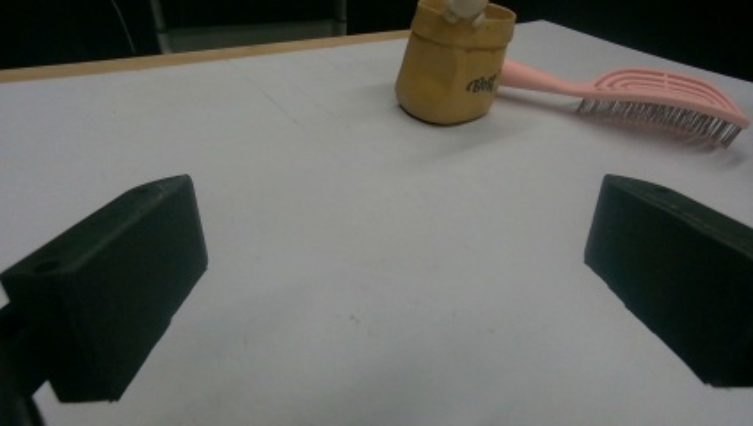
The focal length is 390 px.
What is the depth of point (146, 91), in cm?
30.9
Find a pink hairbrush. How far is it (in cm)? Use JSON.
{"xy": [659, 98], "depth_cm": 30.5}
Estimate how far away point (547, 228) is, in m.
0.22
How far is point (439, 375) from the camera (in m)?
0.14
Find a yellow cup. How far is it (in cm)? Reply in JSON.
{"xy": [448, 77], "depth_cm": 27.8}
